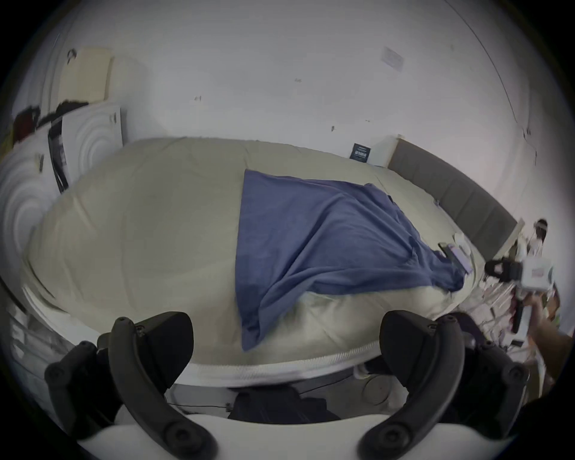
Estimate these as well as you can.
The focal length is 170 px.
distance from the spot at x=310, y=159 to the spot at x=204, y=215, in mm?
Somewhere around 675 millimetres.
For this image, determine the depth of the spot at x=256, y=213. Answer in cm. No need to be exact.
39 centimetres from the camera.
